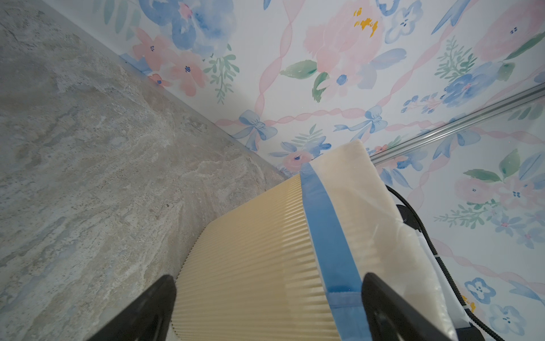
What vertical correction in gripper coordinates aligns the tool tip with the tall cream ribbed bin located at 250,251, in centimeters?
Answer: Down by 8.6 centimetres.
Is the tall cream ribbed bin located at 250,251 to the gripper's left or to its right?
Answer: Left.
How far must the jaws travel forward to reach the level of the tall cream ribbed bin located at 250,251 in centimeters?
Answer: 9.7 centimetres.
